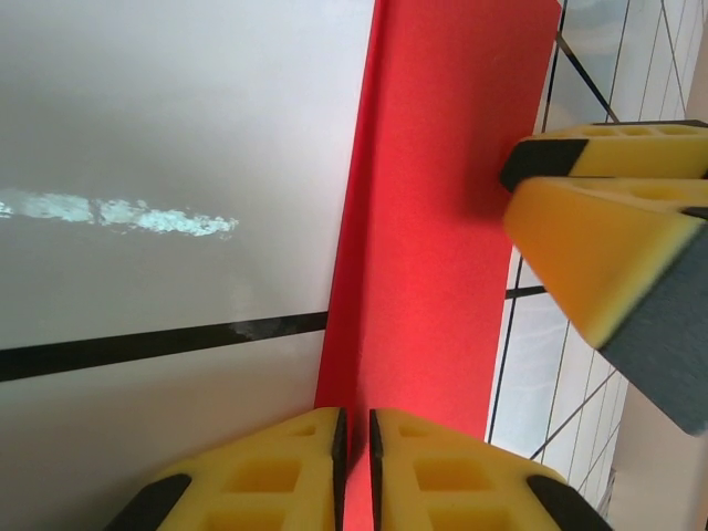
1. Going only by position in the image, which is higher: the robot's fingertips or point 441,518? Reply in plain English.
The robot's fingertips are higher in the image.
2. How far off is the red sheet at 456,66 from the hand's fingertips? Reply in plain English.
The fingertips are 9.3 cm from the red sheet at 456,66.
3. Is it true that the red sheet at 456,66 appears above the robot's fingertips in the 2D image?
Yes.
